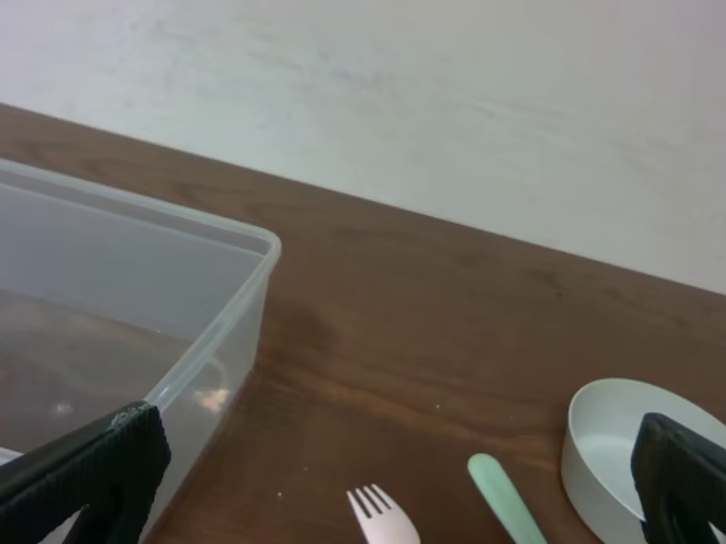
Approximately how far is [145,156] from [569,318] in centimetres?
53.5

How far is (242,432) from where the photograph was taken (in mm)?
300

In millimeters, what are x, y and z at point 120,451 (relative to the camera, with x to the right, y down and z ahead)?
(-40, 30, 84)

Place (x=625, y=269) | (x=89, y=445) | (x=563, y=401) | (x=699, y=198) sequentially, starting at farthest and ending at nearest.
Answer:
(x=625, y=269) > (x=699, y=198) > (x=563, y=401) > (x=89, y=445)

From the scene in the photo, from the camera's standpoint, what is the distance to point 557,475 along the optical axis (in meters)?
0.307

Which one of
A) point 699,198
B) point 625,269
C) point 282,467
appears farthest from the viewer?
point 625,269

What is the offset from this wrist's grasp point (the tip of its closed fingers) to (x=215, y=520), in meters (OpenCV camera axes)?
(-0.080, 0.092, 0.158)

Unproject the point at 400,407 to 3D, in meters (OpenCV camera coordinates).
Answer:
(0.026, 0.093, 0.337)

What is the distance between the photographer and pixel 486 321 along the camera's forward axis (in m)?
0.440

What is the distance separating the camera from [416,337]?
405mm

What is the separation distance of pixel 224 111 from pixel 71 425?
17.04 inches

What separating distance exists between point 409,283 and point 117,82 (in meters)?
0.458

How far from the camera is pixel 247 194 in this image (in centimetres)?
58.4

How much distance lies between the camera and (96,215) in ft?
1.074

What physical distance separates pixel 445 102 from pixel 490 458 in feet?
1.277

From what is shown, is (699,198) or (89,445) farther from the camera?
(699,198)

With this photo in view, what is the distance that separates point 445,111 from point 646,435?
50.7cm

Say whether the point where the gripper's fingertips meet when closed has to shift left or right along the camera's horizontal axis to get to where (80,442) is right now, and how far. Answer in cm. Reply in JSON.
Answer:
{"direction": "left", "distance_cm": 4.8}

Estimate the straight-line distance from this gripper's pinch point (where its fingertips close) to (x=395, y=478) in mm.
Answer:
214

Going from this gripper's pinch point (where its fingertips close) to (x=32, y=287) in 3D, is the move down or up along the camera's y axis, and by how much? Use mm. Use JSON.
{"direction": "up", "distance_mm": 23}

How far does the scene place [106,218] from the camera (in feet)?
1.072

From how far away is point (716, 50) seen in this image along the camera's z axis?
459mm

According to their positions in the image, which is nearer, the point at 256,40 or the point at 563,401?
the point at 563,401

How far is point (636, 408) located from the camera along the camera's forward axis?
33.0 centimetres

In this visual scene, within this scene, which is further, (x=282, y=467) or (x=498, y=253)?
(x=498, y=253)

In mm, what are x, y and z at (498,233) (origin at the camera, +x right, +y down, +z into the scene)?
(169, -48, 601)

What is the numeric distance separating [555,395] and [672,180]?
316 millimetres
